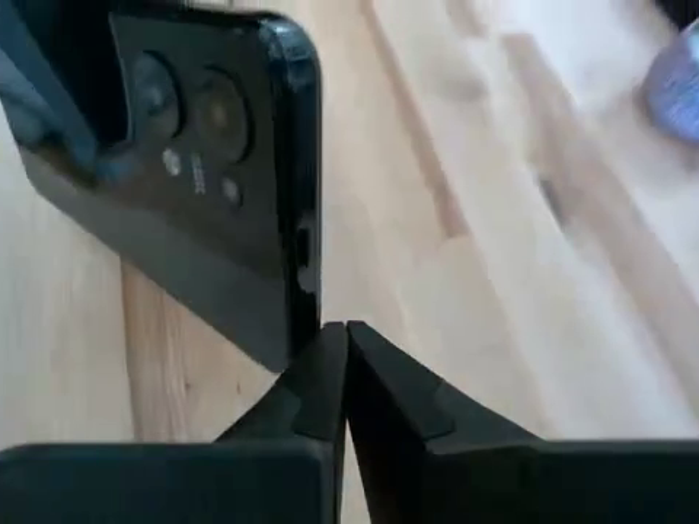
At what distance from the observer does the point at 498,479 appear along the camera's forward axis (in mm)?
43

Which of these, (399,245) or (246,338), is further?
(399,245)

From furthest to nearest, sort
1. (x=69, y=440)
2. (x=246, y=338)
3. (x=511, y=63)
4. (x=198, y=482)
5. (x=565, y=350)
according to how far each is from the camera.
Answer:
(x=511, y=63)
(x=565, y=350)
(x=69, y=440)
(x=246, y=338)
(x=198, y=482)

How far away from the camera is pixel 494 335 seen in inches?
7.77

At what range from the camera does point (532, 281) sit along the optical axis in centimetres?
21.1

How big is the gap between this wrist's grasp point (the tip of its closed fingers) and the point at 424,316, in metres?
0.09

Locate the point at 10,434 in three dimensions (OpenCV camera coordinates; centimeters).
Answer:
(-11.5, 5.9, 14.9)

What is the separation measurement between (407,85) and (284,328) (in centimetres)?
19.1

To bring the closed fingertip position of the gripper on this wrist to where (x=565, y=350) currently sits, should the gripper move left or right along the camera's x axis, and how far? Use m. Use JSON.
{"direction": "right", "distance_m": 0.087}

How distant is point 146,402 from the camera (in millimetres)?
162

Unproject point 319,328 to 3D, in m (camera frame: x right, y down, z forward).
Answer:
(-0.007, 0.014, 0.103)

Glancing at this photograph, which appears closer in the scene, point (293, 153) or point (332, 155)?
point (293, 153)

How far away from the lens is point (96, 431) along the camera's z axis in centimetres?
15.5

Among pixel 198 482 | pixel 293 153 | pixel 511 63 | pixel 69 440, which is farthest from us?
pixel 511 63

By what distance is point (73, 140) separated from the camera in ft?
0.38

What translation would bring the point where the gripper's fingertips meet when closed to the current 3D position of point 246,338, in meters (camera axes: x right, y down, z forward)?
(-0.024, -0.001, 0.000)

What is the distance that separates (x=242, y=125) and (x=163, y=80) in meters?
0.02

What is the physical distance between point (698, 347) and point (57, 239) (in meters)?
0.27

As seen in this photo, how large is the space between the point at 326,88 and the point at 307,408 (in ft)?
0.68

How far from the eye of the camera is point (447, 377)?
0.19 m

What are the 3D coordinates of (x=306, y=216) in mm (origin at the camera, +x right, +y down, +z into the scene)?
(-8, -8, 87)

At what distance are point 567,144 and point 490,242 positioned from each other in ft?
0.26

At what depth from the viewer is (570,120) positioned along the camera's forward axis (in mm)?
259

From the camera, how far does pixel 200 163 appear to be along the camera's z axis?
0.09m

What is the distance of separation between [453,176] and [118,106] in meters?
0.16

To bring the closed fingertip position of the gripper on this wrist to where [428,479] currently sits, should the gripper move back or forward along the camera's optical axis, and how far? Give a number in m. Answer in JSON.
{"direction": "back", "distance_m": 0.051}

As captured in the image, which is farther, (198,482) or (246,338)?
(246,338)
